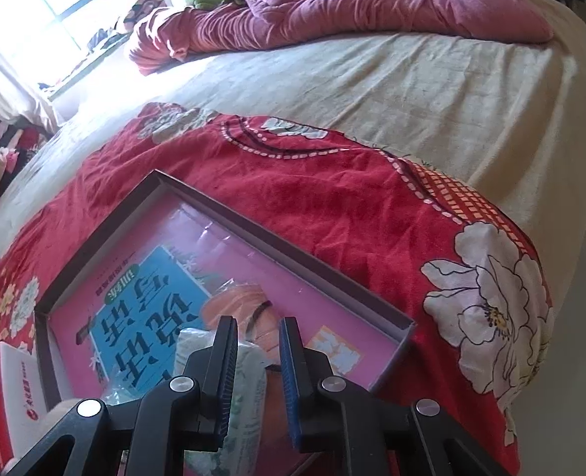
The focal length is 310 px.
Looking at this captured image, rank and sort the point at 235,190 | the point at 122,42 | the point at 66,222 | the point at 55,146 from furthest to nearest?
the point at 122,42, the point at 55,146, the point at 66,222, the point at 235,190

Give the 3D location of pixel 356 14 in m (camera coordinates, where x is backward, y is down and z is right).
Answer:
(-0.405, -0.374, 0.118)

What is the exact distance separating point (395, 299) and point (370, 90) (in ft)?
0.822

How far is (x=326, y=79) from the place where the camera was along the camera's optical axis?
361mm

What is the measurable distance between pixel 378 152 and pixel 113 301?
0.887ft

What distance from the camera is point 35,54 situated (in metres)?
1.876

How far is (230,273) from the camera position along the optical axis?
22.1 cm

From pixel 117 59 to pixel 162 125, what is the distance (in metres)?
2.550

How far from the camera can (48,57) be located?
6.568 feet

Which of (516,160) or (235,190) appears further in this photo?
(235,190)

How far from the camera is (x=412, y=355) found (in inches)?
5.63

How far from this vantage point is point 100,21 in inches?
87.45

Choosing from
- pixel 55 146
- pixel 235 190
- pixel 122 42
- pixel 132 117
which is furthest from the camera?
pixel 122 42

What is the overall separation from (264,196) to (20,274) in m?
0.523

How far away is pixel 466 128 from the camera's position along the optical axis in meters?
0.230

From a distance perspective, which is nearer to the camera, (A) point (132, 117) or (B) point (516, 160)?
(B) point (516, 160)

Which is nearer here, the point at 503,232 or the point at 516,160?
the point at 503,232

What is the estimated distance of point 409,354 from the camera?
0.144 meters

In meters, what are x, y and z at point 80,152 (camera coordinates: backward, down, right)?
(-0.679, -0.247, -0.584)

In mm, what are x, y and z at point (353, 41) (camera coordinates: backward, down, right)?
(-425, -325, 109)

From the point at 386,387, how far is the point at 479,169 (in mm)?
167

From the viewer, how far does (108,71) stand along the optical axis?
210.5cm

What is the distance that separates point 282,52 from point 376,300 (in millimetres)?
543
